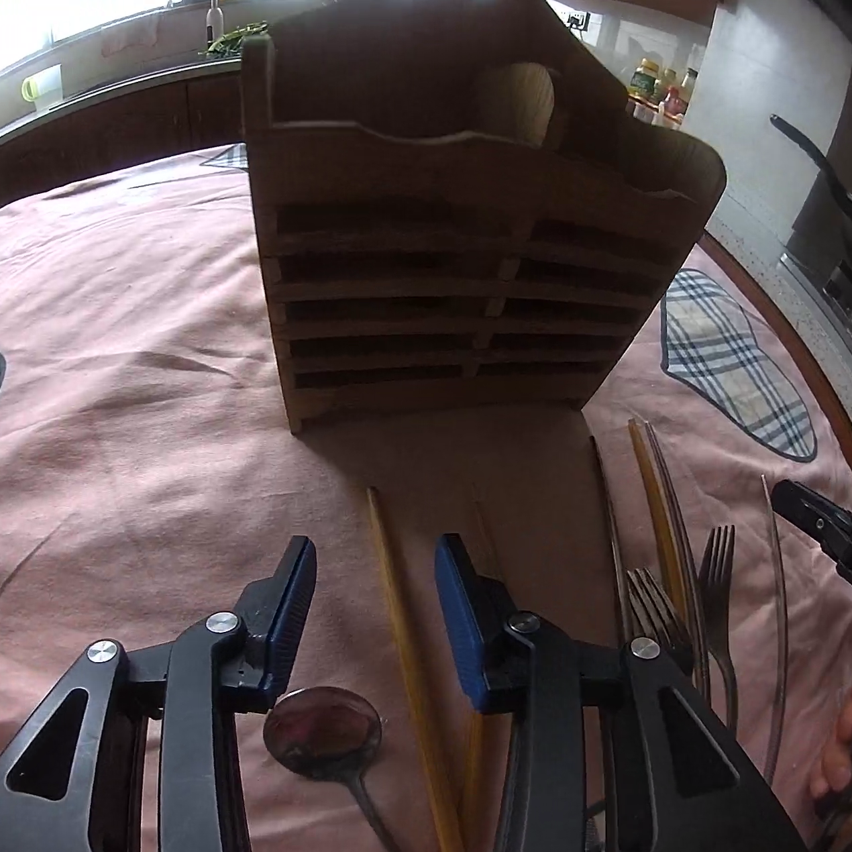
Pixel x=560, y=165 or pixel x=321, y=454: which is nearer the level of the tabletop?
pixel x=321, y=454
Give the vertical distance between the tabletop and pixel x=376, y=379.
2.4 cm
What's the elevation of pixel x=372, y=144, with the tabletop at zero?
10.7 cm
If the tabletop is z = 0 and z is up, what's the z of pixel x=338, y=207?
9.0 cm
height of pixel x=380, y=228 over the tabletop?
8.4 cm
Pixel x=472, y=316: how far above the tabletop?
5.4 cm
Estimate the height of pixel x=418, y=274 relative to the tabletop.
6.9 cm
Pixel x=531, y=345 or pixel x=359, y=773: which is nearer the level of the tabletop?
pixel x=359, y=773
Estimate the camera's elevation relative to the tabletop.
13.5 cm
